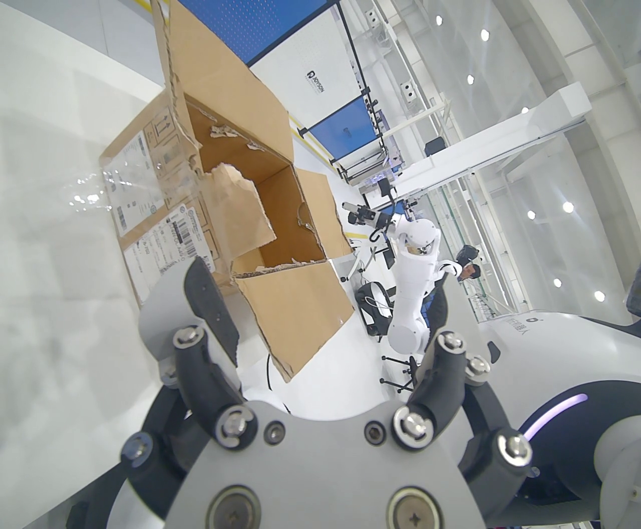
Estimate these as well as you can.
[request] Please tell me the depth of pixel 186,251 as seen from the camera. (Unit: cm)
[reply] 26.2 centimeters
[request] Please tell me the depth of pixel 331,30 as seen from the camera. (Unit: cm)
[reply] 212.8 centimeters
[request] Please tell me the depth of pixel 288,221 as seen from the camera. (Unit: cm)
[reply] 56.1 centimeters
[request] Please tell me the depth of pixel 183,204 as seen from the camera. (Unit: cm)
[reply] 25.8 centimeters
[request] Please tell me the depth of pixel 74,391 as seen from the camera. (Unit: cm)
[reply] 21.9 centimeters
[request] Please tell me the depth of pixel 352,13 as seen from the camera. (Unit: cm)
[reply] 466.5 centimeters
